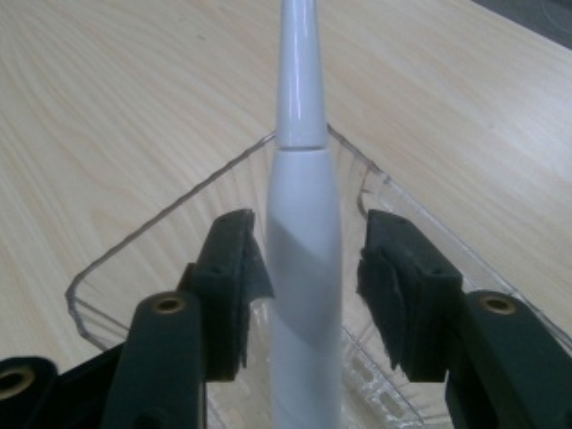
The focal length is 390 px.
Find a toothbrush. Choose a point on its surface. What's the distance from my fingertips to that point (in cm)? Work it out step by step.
Where the fingertips would meet: at (303, 237), depth ≈ 11.2 cm
Toothbrush: at (302, 226), depth ≈ 8.8 cm
Forward = object depth − fingertip depth = 8.8 − 11.2 = -2.4 cm
Right of the fingertips ≈ -0.2 cm
Down from the fingertips ≈ -0.4 cm
Total distance = √(forward² + right² + down²) = √((-2.4)² + (-0.2)² + (-0.4)²) = 2.4 cm
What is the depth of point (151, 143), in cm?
27.1
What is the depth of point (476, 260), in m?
0.22
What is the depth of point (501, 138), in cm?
26.1
